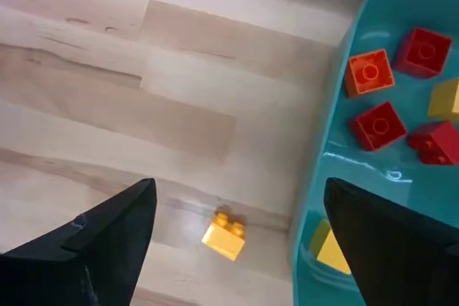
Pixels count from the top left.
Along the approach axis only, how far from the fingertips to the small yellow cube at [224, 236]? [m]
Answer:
0.098 m
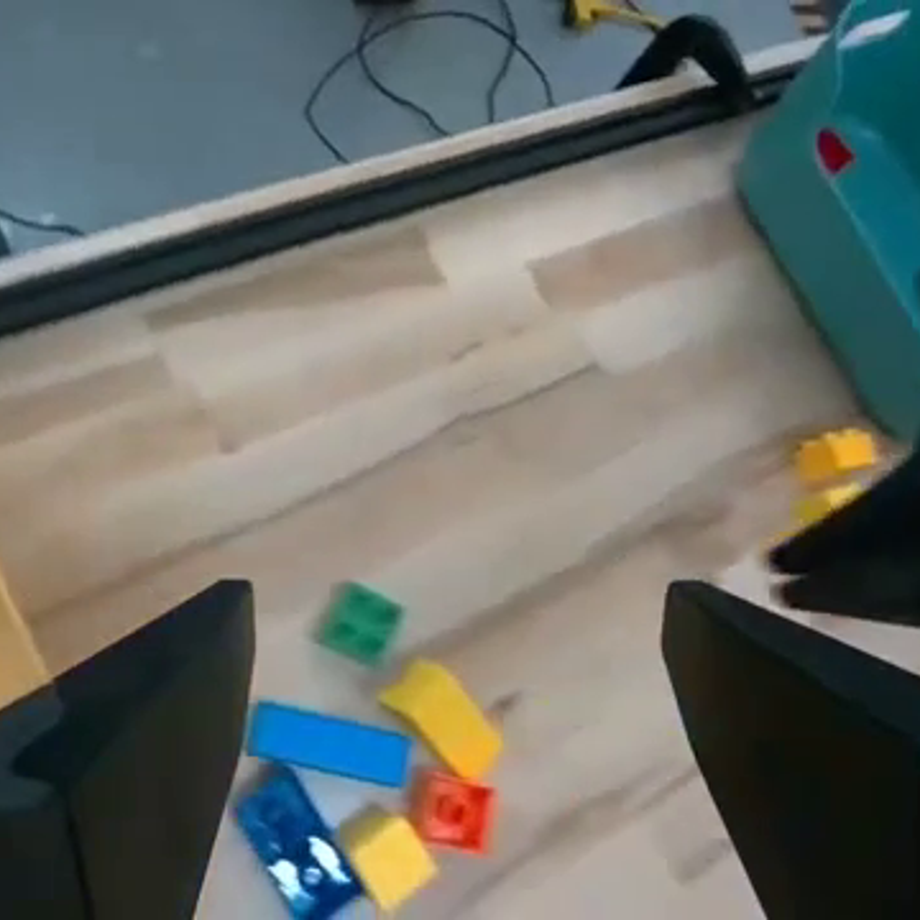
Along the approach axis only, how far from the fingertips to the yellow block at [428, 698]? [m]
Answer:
0.243 m
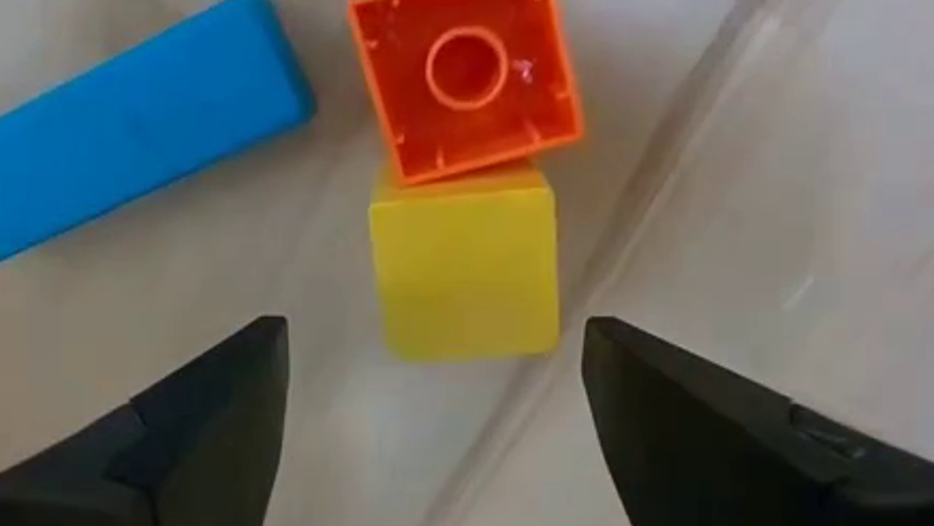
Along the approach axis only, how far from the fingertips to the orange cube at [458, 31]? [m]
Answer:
0.016 m
